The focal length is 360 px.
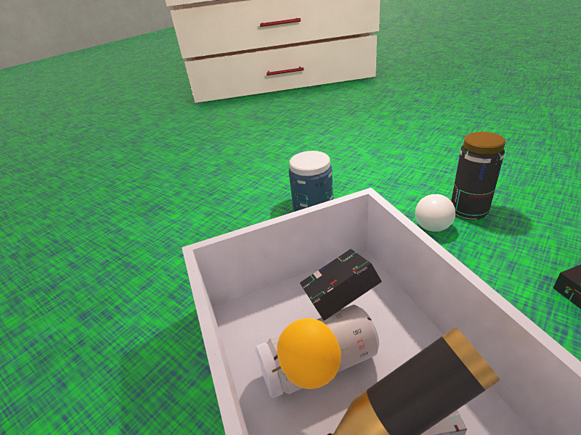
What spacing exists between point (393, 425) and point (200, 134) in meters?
1.024

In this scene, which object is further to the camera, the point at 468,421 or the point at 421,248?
the point at 421,248

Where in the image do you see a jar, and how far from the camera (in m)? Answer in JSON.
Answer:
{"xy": [310, 179], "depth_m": 0.670}

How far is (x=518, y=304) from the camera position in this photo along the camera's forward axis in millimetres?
510

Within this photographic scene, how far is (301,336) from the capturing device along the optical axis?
1.163 feet

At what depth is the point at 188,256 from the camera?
1.587 feet

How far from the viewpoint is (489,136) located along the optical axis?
610mm

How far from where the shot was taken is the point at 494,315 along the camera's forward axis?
378mm

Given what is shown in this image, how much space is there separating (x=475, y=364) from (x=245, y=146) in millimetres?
863

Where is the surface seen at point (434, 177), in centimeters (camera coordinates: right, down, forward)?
(31.9, -8.9, 80.3)

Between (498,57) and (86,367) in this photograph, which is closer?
(86,367)

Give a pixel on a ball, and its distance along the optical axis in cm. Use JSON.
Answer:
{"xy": [435, 212], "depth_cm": 61.3}

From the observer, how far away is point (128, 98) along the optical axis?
1.588 metres

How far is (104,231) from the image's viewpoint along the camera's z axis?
766 mm

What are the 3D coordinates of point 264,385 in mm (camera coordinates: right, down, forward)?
(-32, 208, 449)

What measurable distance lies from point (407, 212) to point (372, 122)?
1.546ft

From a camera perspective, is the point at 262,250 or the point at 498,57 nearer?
the point at 262,250

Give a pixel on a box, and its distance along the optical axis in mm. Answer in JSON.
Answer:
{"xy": [340, 283], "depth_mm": 438}

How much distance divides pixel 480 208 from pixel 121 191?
80.0 centimetres

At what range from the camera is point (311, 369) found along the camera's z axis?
343 mm
